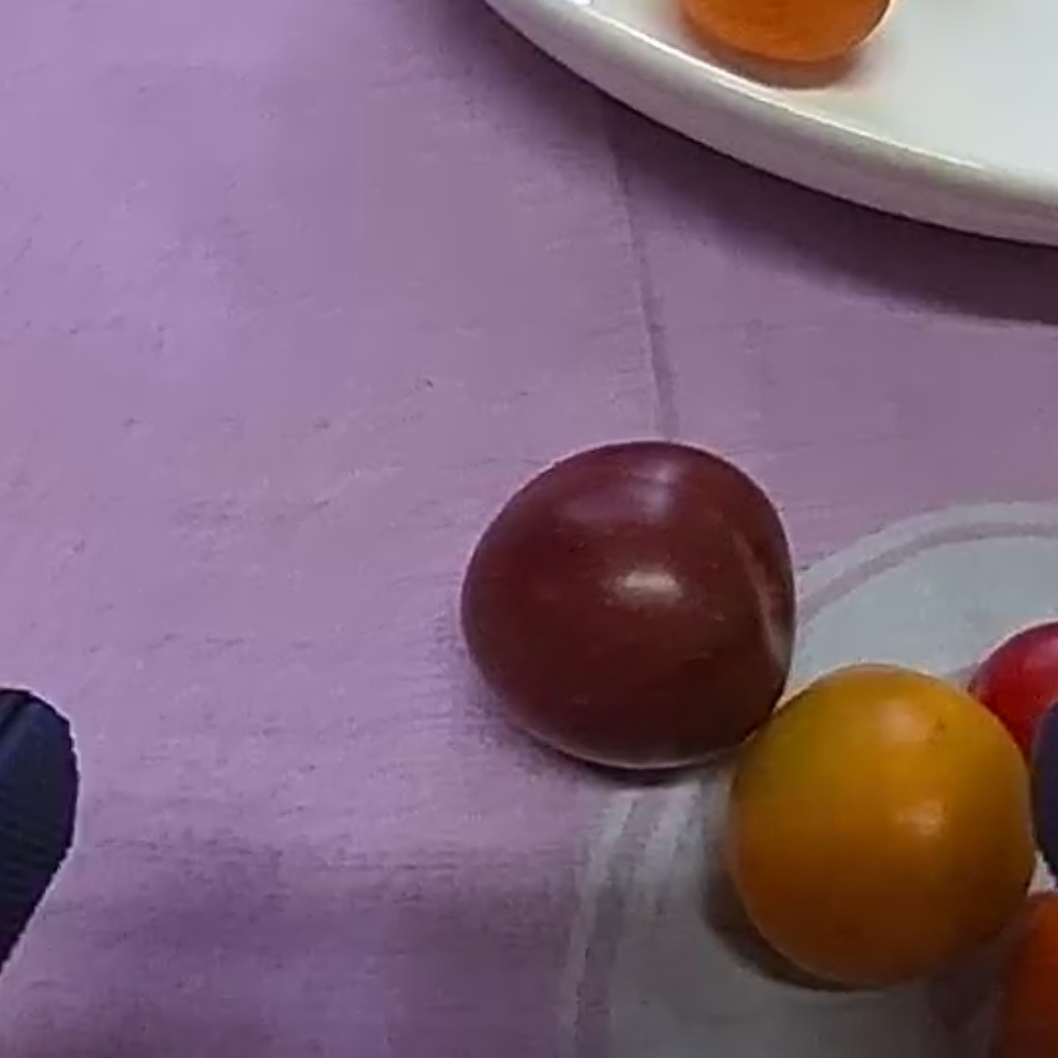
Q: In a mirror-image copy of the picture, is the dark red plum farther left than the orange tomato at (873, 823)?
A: no
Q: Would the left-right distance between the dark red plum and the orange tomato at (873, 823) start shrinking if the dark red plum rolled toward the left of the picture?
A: no
